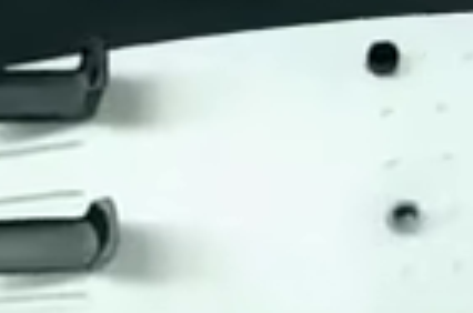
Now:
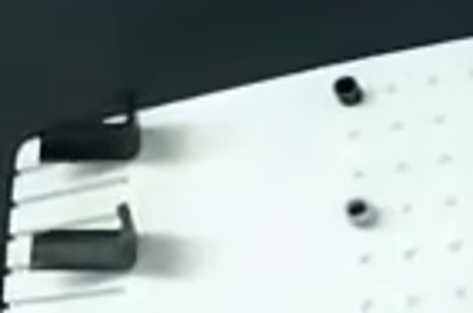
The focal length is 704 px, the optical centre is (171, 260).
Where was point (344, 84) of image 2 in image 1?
[381, 51]
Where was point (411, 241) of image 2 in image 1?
[460, 253]
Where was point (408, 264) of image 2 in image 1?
[457, 281]
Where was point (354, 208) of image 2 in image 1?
[400, 210]
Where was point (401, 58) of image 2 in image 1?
[437, 23]
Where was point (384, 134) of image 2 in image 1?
[425, 117]
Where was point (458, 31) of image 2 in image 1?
out of view
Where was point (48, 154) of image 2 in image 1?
out of view
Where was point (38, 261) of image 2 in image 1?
out of view
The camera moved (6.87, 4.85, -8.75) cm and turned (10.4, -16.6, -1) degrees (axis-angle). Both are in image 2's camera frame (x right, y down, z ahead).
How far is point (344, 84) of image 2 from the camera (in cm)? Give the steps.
Same point in image 1: (381, 51)
Lens distortion: too large to triangulate
Estimated depth ~ 30.9 cm
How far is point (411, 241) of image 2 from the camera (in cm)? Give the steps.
Same point in image 1: (460, 253)
Lens distortion: too large to triangulate
Estimated depth ~ 28.5 cm
